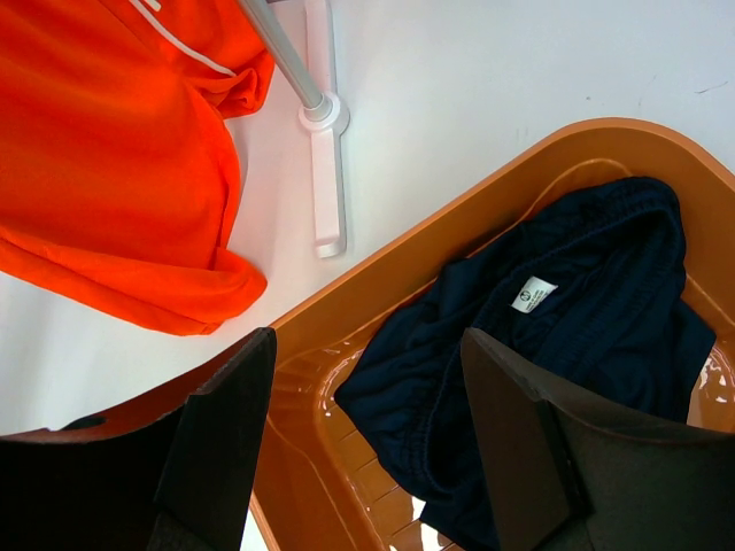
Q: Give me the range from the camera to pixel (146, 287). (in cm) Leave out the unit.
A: 37.7
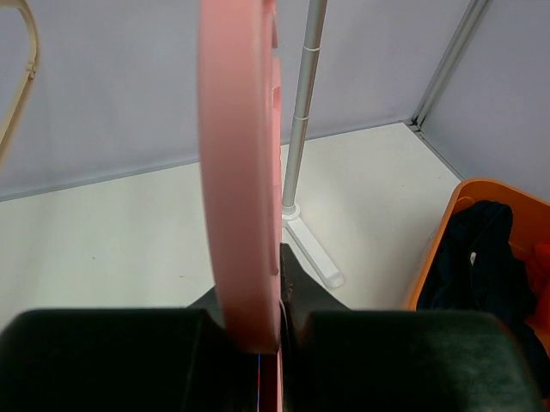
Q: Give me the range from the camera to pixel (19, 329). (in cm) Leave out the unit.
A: 3.5
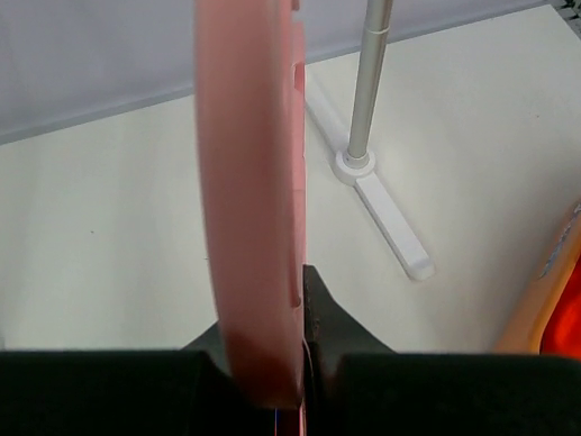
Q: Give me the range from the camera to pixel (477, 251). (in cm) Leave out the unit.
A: 56.6
